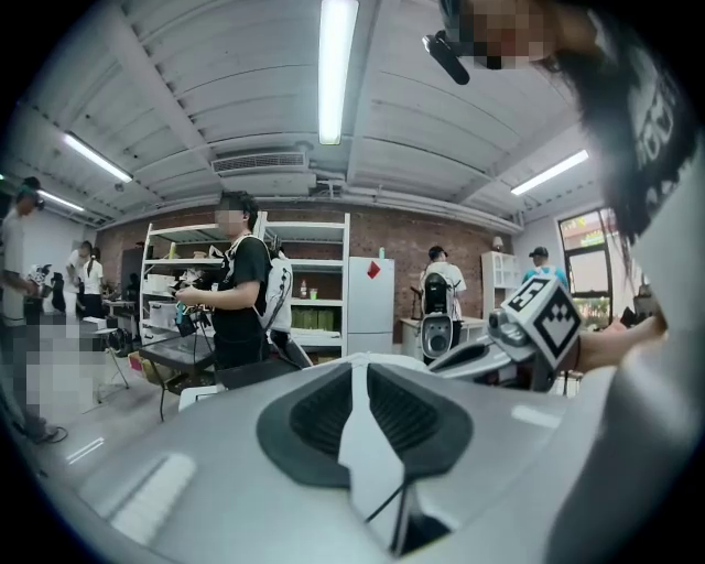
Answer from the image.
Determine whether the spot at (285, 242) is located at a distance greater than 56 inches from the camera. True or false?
True
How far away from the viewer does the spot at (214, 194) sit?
2.266 meters
